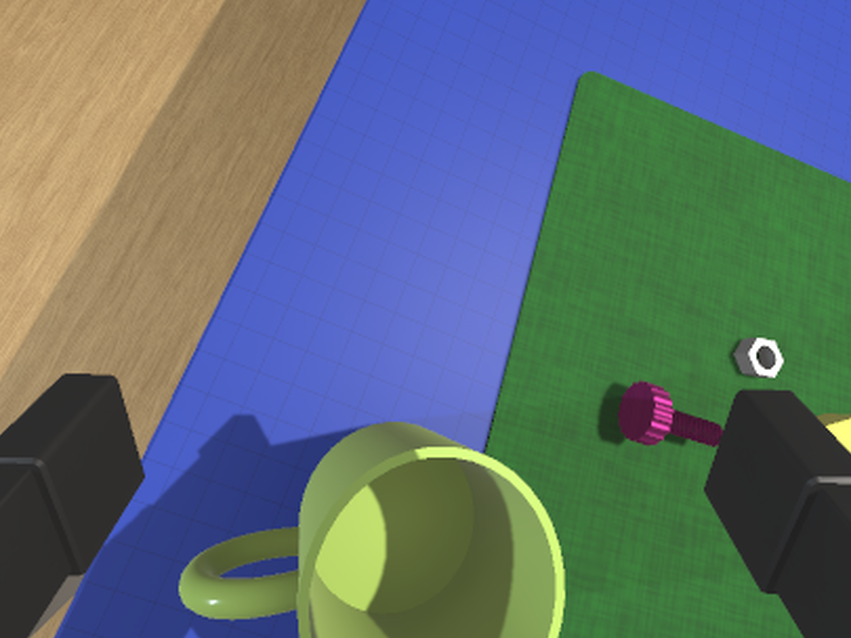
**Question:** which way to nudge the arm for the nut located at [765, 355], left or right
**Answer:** Going by the photo, right.

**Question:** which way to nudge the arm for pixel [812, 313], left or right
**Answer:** Going by the photo, right.

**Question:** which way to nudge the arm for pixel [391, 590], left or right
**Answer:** Going by the photo, left.

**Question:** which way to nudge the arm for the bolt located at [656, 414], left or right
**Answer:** Going by the photo, right.

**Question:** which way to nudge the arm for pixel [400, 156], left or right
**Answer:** Going by the photo, left.

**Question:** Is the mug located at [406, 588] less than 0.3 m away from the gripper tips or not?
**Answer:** Yes

